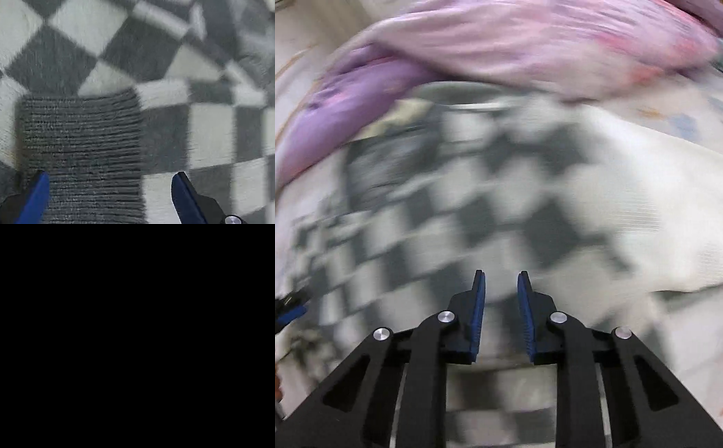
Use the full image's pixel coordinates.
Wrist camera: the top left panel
Q1. What distance is point (138, 220) from the camera at?
A1. 0.143 m

Q2. how far apart point (230, 184) and point (115, 27)
A2. 0.164 m

Q3. I'm wondering how far point (55, 109) is from point (48, 8).
A3. 0.085 m

